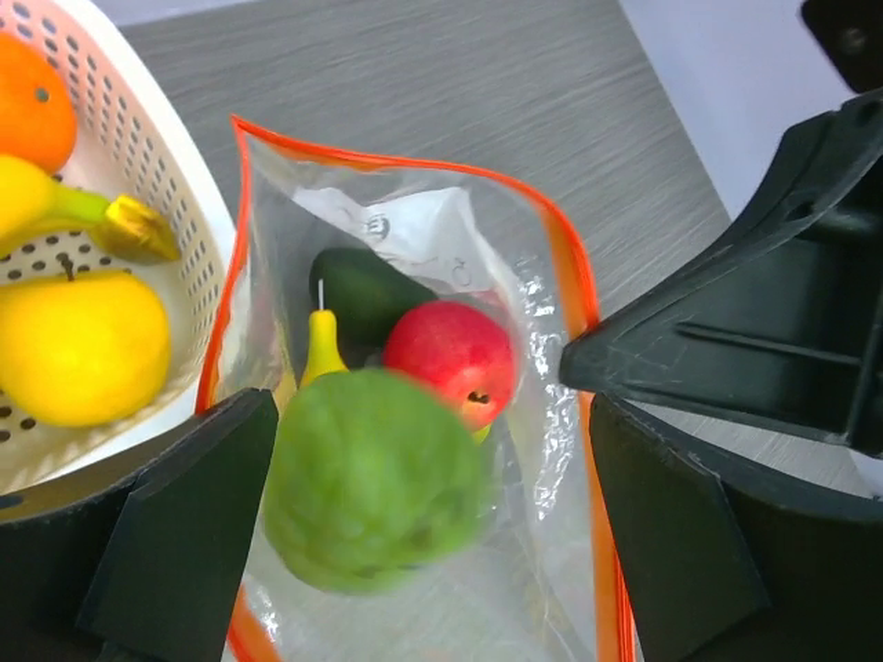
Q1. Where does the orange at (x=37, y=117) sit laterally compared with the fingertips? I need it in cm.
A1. About 18.9cm to the left, I think.

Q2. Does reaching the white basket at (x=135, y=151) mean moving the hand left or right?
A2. Confirmed: left.

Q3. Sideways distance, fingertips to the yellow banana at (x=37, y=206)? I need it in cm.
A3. Estimate: 17.0cm to the left.

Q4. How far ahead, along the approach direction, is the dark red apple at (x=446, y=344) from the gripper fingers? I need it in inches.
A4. 3.9in or so.

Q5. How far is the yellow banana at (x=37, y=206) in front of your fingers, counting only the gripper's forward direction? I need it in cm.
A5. Roughly 11.0cm ahead of the tips.

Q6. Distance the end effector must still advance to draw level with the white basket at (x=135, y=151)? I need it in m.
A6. 0.176m.

